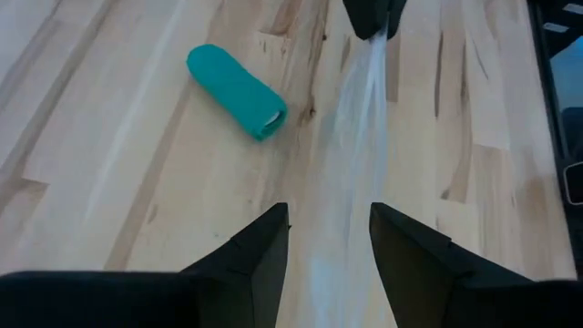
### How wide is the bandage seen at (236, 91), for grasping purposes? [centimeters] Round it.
4

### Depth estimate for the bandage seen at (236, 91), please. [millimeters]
280

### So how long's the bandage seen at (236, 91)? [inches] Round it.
5

